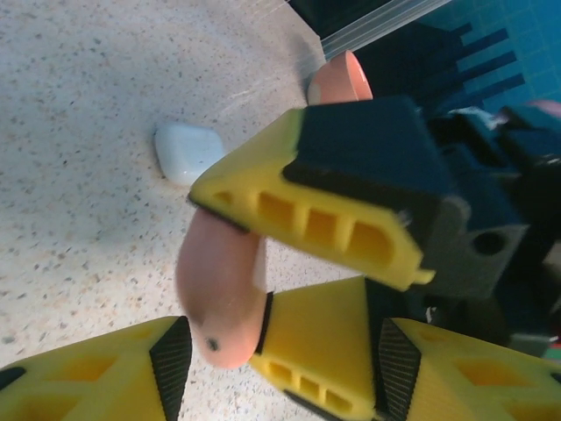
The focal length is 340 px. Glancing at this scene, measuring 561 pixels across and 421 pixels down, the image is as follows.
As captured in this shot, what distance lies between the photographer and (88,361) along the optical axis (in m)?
0.070

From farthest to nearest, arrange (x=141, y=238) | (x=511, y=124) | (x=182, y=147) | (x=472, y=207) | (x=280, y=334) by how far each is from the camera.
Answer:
(x=182, y=147) > (x=141, y=238) > (x=280, y=334) > (x=511, y=124) > (x=472, y=207)

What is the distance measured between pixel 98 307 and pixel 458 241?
0.174 m

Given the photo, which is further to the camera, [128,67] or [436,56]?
[436,56]

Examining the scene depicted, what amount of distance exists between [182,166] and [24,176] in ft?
0.292

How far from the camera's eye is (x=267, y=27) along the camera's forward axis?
47.2 centimetres

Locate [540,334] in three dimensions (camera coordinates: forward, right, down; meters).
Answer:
(0.075, 0.058, 0.028)

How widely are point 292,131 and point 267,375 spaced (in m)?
0.093

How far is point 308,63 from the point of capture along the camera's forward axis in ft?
1.917

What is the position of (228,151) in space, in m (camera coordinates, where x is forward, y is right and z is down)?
(0.310, -0.047, -0.053)

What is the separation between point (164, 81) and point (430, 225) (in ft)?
0.831

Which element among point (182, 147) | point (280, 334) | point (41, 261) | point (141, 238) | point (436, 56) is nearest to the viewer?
point (280, 334)

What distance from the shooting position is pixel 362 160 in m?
0.072

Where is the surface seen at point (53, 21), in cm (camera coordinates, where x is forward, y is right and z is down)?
(19.7, -13.2, -11.0)

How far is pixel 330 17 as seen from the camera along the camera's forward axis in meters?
0.652

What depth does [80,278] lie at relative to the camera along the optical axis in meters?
0.171

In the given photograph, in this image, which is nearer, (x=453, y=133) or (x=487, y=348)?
(x=487, y=348)

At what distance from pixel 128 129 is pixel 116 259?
0.086m

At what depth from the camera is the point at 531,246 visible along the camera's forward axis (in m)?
0.088

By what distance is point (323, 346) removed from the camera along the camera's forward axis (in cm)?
12.5

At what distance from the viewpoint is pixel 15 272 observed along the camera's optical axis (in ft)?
0.485
